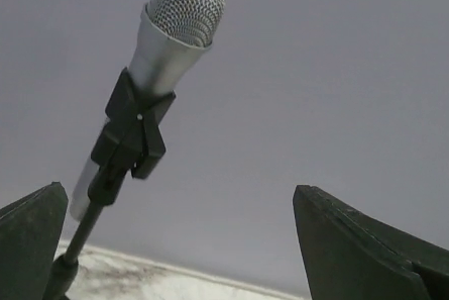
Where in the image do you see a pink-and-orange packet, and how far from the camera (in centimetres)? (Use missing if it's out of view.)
missing
Find the microphone. Give the pixel, then the depth in centimetres. (Use missing if it's out of view.)
(167, 36), 23.4 centimetres
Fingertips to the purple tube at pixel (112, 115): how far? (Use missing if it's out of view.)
missing
